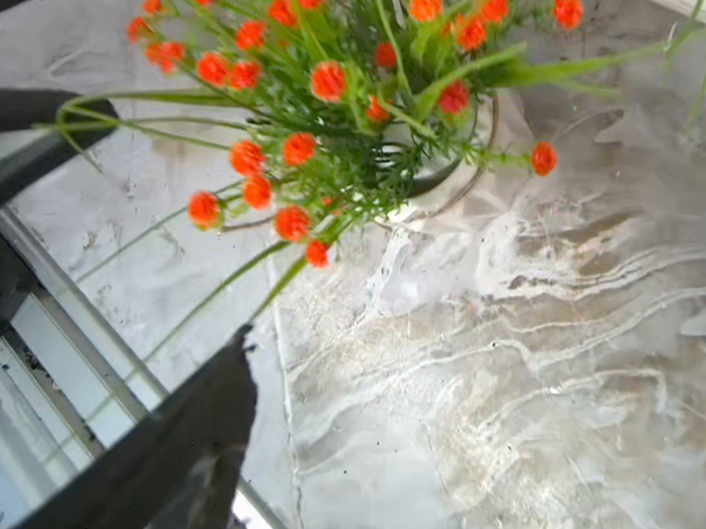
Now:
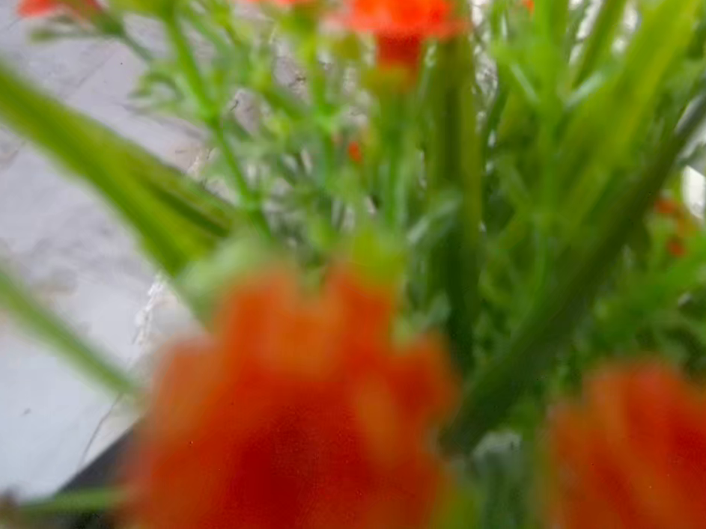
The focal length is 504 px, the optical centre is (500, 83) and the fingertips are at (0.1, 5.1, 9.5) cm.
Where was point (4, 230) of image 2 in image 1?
[161, 111]
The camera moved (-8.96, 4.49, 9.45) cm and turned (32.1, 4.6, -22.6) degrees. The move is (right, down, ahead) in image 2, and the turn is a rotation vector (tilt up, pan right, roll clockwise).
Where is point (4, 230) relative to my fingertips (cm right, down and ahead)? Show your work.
Same point in image 1: (161, 111)
Lens distortion: small, but non-square pixels can throw off triangulation
Estimated depth ≈ 19.7 cm
Right of the camera ≈ -19.4 cm
Down from the camera ≈ 5.4 cm
Offset = (right, down, depth) − fingertips = (-19.4, 5.4, 19.7) − (0.1, 5.1, 9.5) = (-19.5, 0.3, 10.2) cm
Between the fingers? no
